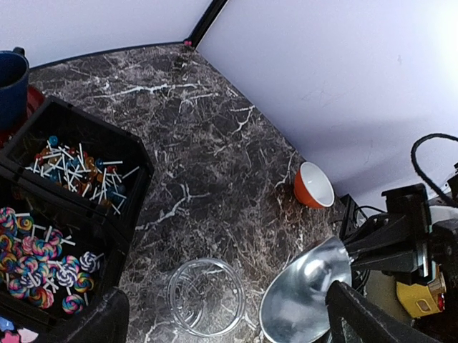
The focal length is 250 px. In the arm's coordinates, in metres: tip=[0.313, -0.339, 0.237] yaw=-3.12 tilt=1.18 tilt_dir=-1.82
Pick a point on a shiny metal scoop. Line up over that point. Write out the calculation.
Shiny metal scoop: at (293, 312)
Going straight down, the gripper lands at: (126, 319)
Gap right in the image ≈ 0.090 m
Gap up in the image ≈ 0.002 m
Image right, in the arm's axes = (cos(yaw), sin(yaw)) = (cos(-3.12), sin(-3.12)) = (-1.000, -0.022)
Image up, in the arm's axes = (-sin(yaw), cos(yaw)) = (0.022, -1.000)
Move = gap right * image right + gap up * image up = 0.090 * (-1.000, -0.022) + 0.002 * (0.022, -1.000) = (-0.090, -0.004) m
Goal = tip + move = (0.313, -0.339) + (-0.090, -0.004) = (0.223, -0.343) m
Length of the move = sqrt((-0.090)^2 + (-0.004)^2) = 0.090 m
Lined up already (within 0.02 m)? 0.090 >= 0.02, so no
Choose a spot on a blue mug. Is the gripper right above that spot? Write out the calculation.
Blue mug: at (18, 111)
Going straight down, the gripper lands at: (126, 319)
Gap right in the image ≈ -0.226 m
Gap up in the image ≈ 0.211 m
Image right, in the arm's axes = (cos(yaw), sin(yaw)) = (cos(-3.12), sin(-3.12)) = (-1.000, -0.022)
Image up, in the arm's axes = (-sin(yaw), cos(yaw)) = (0.022, -1.000)
Move = gap right * image right + gap up * image up = -0.226 * (-1.000, -0.022) + 0.211 * (0.022, -1.000) = (0.231, -0.206) m
Goal = tip + move = (0.313, -0.339) + (0.231, -0.206) = (0.544, -0.545) m
Length of the move = sqrt(0.231^2 + (-0.206)^2) = 0.310 m
Lined up (within 0.02 m)? 0.310 >= 0.02, so no
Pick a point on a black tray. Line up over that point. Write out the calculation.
Black tray: at (104, 141)
Going straight down, the gripper lands at: (126, 319)
Gap right in the image ≈ -0.084 m
Gap up in the image ≈ 0.208 m
Image right, in the arm's axes = (cos(yaw), sin(yaw)) = (cos(-3.12), sin(-3.12)) = (-1.000, -0.022)
Image up, in the arm's axes = (-sin(yaw), cos(yaw)) = (0.022, -1.000)
Move = gap right * image right + gap up * image up = -0.084 * (-1.000, -0.022) + 0.208 * (0.022, -1.000) = (0.089, -0.206) m
Goal = tip + move = (0.313, -0.339) + (0.089, -0.206) = (0.402, -0.545) m
Length of the move = sqrt(0.089^2 + (-0.206)^2) = 0.224 m
Lined up already (within 0.02 m)? 0.224 >= 0.02, so no
